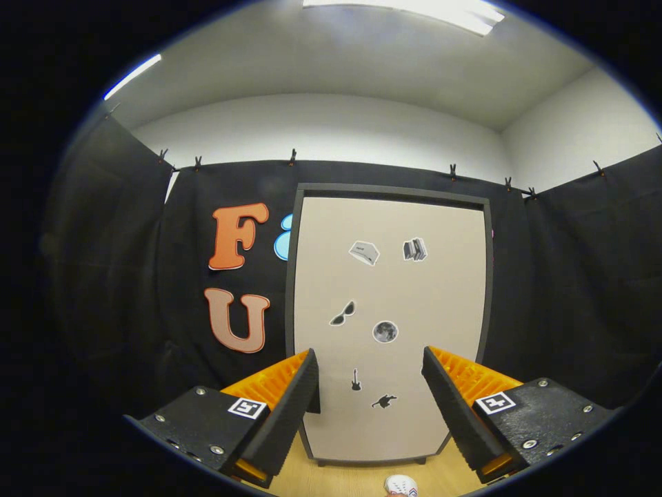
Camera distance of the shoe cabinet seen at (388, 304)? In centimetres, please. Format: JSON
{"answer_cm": 33.6}
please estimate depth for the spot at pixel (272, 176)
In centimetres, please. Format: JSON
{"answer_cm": 94.5}
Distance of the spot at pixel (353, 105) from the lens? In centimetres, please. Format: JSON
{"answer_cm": 140.1}
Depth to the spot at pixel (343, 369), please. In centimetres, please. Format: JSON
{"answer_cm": 32.6}
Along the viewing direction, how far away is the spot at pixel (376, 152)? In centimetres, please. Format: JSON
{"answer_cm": 130.5}
